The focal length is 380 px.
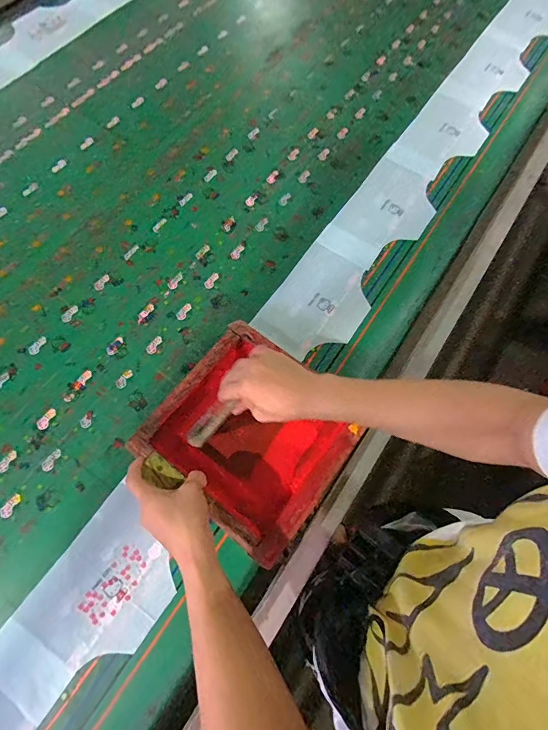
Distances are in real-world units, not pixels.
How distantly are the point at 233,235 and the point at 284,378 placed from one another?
36.5cm

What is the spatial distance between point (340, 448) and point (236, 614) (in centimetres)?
24.5

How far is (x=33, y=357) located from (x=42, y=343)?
2.6cm

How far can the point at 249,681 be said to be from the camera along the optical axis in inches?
13.64

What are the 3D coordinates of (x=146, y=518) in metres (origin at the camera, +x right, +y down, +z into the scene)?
(-0.151, 0.181, 0.454)

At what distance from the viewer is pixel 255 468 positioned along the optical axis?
0.572 meters

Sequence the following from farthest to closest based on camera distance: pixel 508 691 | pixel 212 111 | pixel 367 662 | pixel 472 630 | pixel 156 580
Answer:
1. pixel 212 111
2. pixel 156 580
3. pixel 367 662
4. pixel 472 630
5. pixel 508 691

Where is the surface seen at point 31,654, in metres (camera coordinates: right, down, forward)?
(-0.303, 0.362, 0.482)

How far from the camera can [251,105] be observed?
83.5cm

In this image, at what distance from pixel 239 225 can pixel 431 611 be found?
2.121 ft

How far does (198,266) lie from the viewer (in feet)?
2.254

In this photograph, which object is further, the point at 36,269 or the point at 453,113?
the point at 453,113

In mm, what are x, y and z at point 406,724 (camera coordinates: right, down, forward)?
(87, 238, 254)

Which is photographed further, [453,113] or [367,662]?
[453,113]

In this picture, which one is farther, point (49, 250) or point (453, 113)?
point (453, 113)

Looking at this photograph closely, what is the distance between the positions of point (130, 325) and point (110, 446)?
20.1 cm

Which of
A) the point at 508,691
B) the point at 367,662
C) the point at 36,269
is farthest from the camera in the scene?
the point at 36,269

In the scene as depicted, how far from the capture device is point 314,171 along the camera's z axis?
0.772 metres

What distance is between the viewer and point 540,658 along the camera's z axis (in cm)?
21.9

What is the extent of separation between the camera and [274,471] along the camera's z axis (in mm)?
572

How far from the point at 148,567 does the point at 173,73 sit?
3.196ft

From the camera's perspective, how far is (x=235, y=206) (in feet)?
2.410

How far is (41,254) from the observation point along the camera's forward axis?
0.688m
